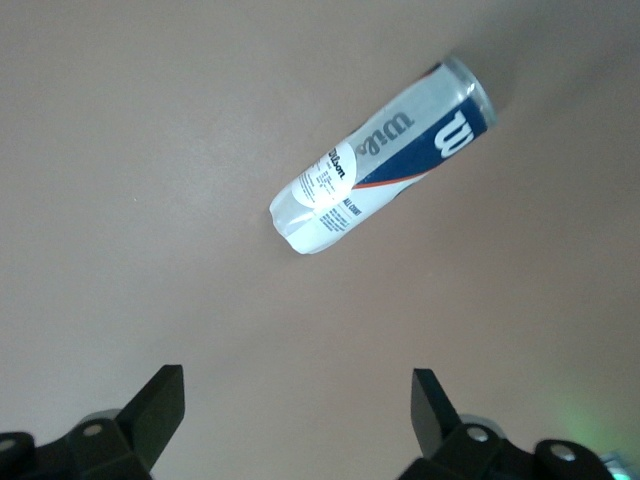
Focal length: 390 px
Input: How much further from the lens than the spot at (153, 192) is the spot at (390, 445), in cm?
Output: The spot at (390, 445) sits 12.1cm further back.
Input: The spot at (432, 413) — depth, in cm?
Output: Somewhere near 12.1cm.
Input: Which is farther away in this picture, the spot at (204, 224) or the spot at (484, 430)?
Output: Probably the spot at (204, 224).
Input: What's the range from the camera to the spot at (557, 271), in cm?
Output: It's 44.1cm away.
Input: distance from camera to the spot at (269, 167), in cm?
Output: I'd estimate 41.7cm.
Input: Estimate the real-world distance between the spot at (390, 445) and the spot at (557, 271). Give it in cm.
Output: Approximately 33.3cm.
